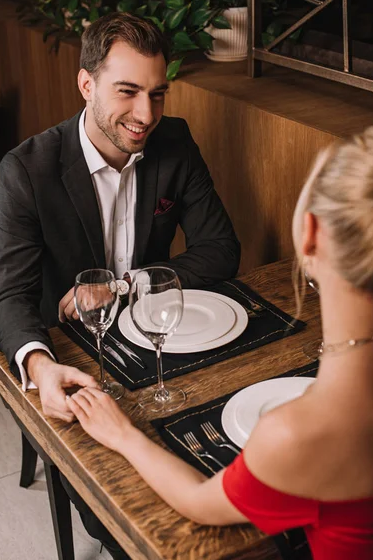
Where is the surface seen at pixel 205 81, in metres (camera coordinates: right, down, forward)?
(0.07, -0.71, 2.75)

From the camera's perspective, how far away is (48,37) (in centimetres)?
370

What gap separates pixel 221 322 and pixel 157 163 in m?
0.71

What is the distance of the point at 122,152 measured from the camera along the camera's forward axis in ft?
6.98

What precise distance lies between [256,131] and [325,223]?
4.97 feet

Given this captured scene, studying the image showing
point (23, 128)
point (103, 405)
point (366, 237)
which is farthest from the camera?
point (23, 128)

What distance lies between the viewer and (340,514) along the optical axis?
1.04 m

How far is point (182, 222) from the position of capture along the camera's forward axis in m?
2.30

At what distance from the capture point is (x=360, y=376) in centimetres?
103

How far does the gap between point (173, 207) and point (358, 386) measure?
1.30m

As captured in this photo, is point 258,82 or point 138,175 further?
point 258,82

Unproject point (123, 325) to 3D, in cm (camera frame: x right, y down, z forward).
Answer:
(-14, 10, 166)

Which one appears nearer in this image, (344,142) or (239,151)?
(344,142)

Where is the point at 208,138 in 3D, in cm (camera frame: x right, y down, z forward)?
(8, -50, 272)

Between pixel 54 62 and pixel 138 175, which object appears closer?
pixel 138 175

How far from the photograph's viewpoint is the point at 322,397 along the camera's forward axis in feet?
3.31

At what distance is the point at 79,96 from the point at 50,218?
166 cm

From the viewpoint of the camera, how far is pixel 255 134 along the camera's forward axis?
249cm

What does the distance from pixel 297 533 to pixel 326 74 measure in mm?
1652

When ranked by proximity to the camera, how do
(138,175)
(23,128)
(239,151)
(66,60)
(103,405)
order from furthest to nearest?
(23,128) → (66,60) → (239,151) → (138,175) → (103,405)

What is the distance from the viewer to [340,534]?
105cm

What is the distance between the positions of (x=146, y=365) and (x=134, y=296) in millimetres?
220

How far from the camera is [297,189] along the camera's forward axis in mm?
2381
